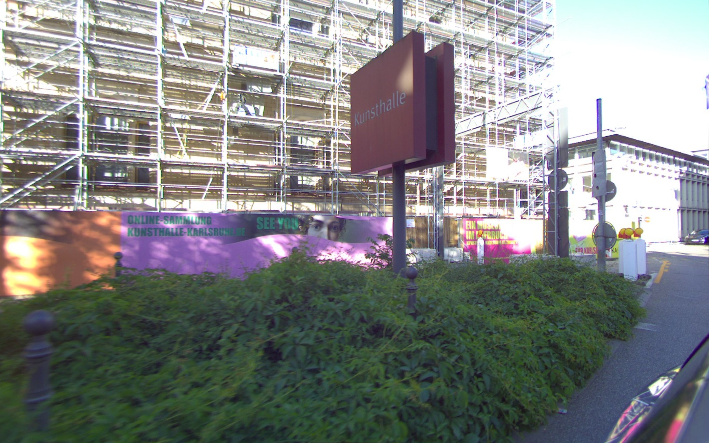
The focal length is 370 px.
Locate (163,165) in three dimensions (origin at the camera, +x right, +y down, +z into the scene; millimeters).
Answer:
(-8108, -2185, 15956)

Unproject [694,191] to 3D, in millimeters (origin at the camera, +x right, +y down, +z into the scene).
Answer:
(44056, -3199, 46819)

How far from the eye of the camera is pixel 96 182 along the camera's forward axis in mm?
16059

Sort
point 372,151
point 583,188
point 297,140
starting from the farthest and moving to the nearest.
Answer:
1. point 583,188
2. point 297,140
3. point 372,151

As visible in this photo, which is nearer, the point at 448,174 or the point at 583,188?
the point at 448,174

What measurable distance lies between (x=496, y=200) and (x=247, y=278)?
1890 centimetres

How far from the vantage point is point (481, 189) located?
24.1 m

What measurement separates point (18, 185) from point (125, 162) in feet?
13.5

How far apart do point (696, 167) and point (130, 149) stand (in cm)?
7171

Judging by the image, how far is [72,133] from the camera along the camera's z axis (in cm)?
1572

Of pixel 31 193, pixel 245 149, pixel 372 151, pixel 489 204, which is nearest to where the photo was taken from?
pixel 372 151

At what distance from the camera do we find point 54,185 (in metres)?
15.1

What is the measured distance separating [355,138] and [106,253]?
26.0ft

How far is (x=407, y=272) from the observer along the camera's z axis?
22.8ft

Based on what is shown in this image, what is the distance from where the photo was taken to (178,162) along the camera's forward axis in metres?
15.3

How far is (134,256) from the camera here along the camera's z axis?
9769 mm

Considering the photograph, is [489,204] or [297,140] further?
[489,204]

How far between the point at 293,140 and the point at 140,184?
7.52 metres

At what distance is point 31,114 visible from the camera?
14872 millimetres

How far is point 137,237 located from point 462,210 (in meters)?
18.7

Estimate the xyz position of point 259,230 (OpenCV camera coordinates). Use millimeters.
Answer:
(-2780, 382, 11276)

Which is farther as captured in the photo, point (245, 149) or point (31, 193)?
point (245, 149)

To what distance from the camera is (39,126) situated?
14.9m
